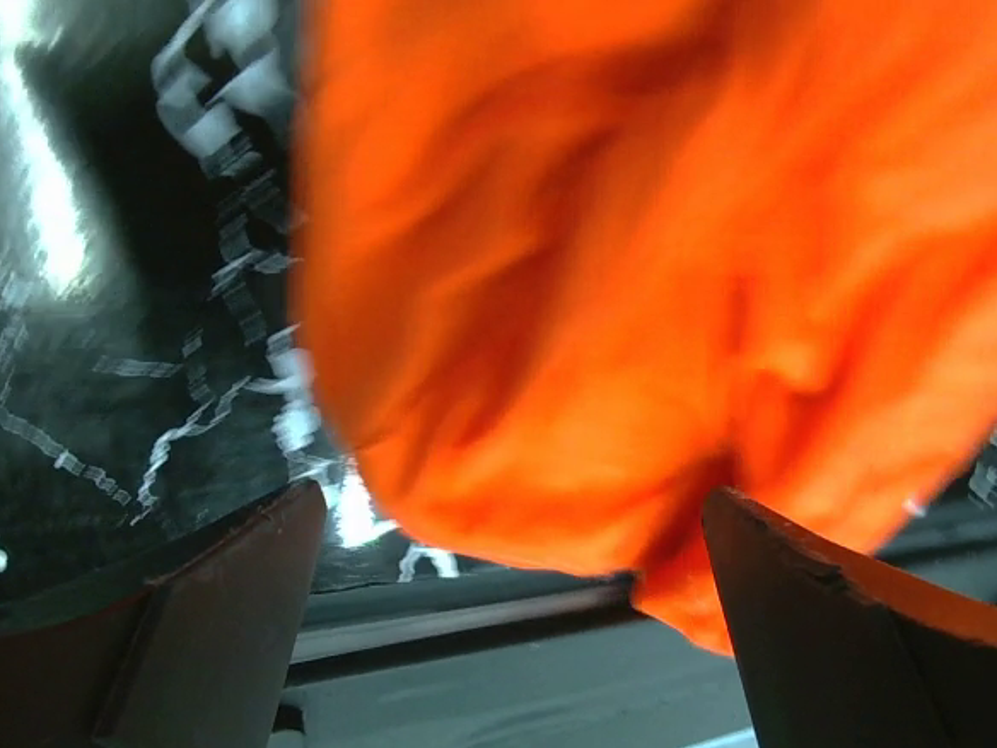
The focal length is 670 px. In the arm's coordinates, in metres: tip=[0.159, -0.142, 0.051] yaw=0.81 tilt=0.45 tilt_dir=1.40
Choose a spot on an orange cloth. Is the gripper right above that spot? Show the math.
Orange cloth: at (513, 316)
Spot straight below the gripper: (478, 440)
Offset right in the picture ≈ 0.012 m
Offset up in the picture ≈ 0.029 m
Picture right, in the arm's axes = (cos(yaw), sin(yaw)) = (cos(0.81), sin(0.81)) = (0.689, 0.724)
Picture up, in the arm's axes = (-sin(yaw), cos(yaw)) = (-0.724, 0.689)
Move = offset right * picture right + offset up * picture up = 0.012 * (0.689, 0.724) + 0.029 * (-0.724, 0.689) = (-0.013, 0.029) m
Target = tip + move = (0.159, -0.142) + (-0.013, 0.029) = (0.146, -0.113) m
Length of the move = sqrt((-0.013)^2 + 0.029^2) = 0.032 m
Lined up (within 0.02 m)? 0.032 >= 0.02, so no
